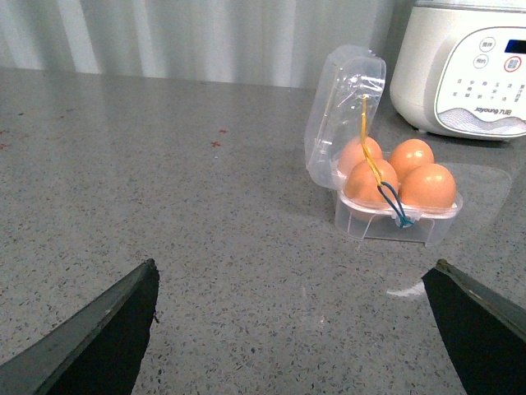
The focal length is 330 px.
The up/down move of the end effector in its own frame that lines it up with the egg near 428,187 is 45 millimeters down.
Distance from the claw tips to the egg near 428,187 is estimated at 191 millimeters.
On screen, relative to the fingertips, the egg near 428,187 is higher.
